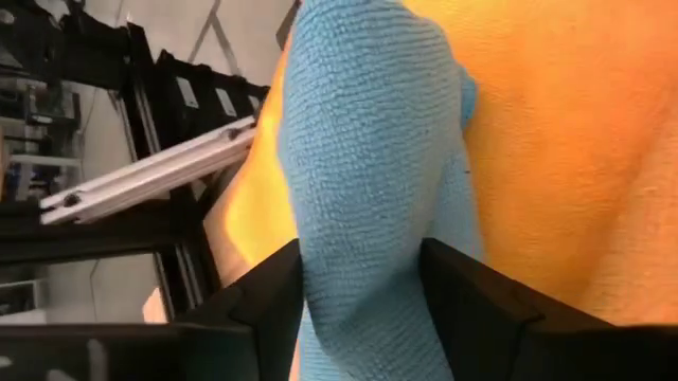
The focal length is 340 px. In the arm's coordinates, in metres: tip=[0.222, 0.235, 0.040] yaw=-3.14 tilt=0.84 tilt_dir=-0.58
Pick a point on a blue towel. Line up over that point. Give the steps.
Blue towel: pixel (360, 212)
Where the gripper would land: (369, 250)
Offset right in the image ≈ 0.011 m, ignoring height (the point only appears left of the landing spot because of the viewpoint)
Offset up in the image ≈ 0.012 m
Image right, in the arm's axes = (cos(yaw), sin(yaw)) = (cos(-3.14), sin(-3.14)) = (-1.000, -0.002)
Image up, in the arm's axes = (-sin(yaw), cos(yaw)) = (0.002, -1.000)
Move = offset right × image right + offset up × image up = 0.011 × (-1.000, -0.002) + 0.012 × (0.002, -1.000) = (-0.011, -0.012) m
Target = tip + move = (0.222, 0.235) + (-0.011, -0.012) = (0.211, 0.223) m
Length of the move = √((-0.011)² + (-0.012)²) = 0.016 m
Already lined up (within 0.02 m)? 0.016 < 0.02, so yes
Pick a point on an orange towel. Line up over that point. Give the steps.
Orange towel: pixel (551, 138)
Where the gripper would land: (369, 250)
Offset right in the image ≈ 0.044 m
Offset up in the image ≈ 0.037 m
Image right, in the arm's axes = (cos(yaw), sin(yaw)) = (cos(-3.14), sin(-3.14)) = (-1.000, -0.002)
Image up, in the arm's axes = (-sin(yaw), cos(yaw)) = (0.002, -1.000)
Move = offset right × image right + offset up × image up = 0.044 × (-1.000, -0.002) + 0.037 × (0.002, -1.000) = (-0.044, -0.037) m
Target = tip + move = (0.222, 0.235) + (-0.044, -0.037) = (0.178, 0.198) m
Length of the move = √((-0.044)² + (-0.037)²) = 0.057 m
Already lined up (within 0.02 m)? 0.057 ≥ 0.02, so no
